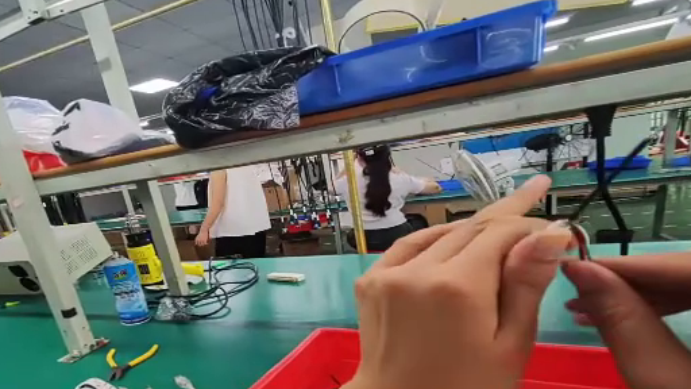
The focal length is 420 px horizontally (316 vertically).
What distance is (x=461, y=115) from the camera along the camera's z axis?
513mm

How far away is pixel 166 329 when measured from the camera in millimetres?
889

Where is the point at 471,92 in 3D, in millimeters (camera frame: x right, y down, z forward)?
(115, -128, 509)

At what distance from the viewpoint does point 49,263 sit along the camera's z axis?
61.8 cm

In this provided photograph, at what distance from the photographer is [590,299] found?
0.556 ft

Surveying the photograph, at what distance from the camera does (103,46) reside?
0.933m

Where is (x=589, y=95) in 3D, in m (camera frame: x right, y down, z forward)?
(0.212, -0.113, 0.502)

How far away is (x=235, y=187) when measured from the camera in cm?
267.3

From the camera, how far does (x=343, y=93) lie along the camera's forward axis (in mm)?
508

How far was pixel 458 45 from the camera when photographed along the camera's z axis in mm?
483

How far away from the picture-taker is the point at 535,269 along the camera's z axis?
0.559ft

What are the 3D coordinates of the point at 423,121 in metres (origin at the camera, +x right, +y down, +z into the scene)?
(0.075, -0.098, 0.523)
